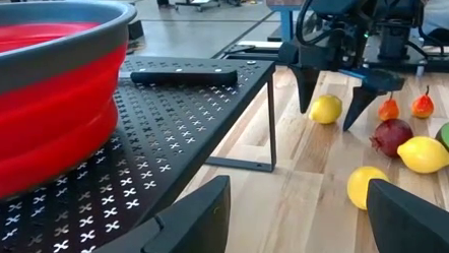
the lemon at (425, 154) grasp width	4.6 cm
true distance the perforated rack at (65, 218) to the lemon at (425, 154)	35.1 cm
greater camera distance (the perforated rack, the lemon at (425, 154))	the lemon
